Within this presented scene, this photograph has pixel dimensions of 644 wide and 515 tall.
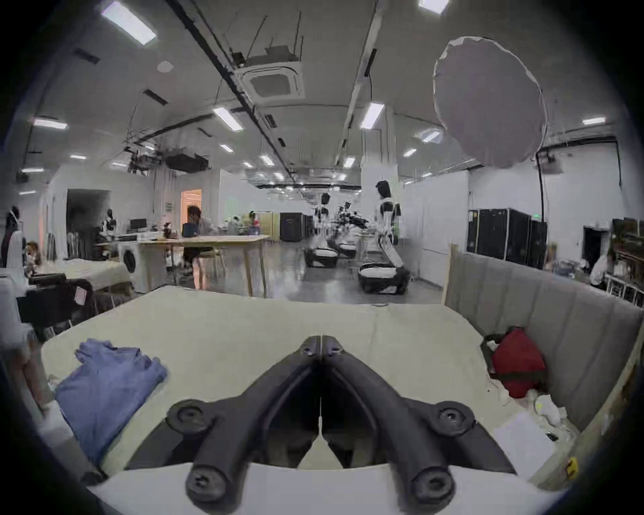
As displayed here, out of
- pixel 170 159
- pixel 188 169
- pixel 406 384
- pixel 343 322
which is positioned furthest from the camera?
pixel 188 169

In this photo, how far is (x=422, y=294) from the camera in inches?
94.15

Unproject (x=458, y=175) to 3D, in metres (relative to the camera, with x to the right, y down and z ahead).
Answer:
(1.923, -1.166, 2.067)

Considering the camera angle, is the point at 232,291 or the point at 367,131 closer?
the point at 232,291

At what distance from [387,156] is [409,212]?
306.3 cm

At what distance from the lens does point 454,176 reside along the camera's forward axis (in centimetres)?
214.9

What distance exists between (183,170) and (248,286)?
677.6 cm

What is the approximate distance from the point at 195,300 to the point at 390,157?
246.56 inches

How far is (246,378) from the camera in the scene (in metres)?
0.474

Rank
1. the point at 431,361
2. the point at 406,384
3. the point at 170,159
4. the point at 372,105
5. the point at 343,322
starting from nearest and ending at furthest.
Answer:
the point at 406,384 < the point at 431,361 < the point at 343,322 < the point at 372,105 < the point at 170,159

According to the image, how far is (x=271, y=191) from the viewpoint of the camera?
25.428 ft

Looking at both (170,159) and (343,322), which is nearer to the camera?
(343,322)

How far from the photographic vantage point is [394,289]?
240.5cm

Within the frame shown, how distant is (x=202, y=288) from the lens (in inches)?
97.26

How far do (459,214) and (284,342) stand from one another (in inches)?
105.70

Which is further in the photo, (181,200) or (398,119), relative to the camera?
(181,200)

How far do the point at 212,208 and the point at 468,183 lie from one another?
24.367ft

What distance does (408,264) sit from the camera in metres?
3.469

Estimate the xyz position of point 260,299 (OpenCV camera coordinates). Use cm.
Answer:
(-38.0, 25.5, 111.0)

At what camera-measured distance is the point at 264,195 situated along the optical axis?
7.761m

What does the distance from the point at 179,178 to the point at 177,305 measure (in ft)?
25.969

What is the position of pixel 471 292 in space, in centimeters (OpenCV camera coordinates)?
(75.4, 17.7, 76.2)

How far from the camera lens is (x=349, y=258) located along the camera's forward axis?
493.9 cm
